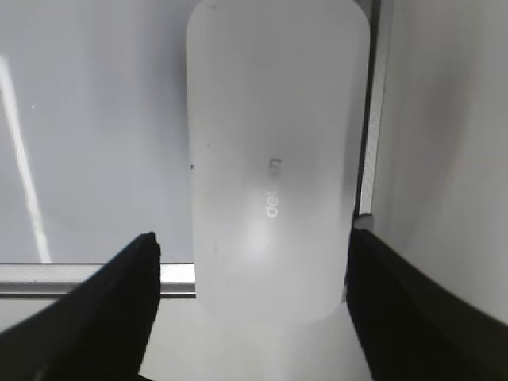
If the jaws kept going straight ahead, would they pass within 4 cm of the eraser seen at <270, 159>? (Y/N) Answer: Y
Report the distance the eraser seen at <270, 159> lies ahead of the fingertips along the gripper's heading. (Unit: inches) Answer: 1.6 in
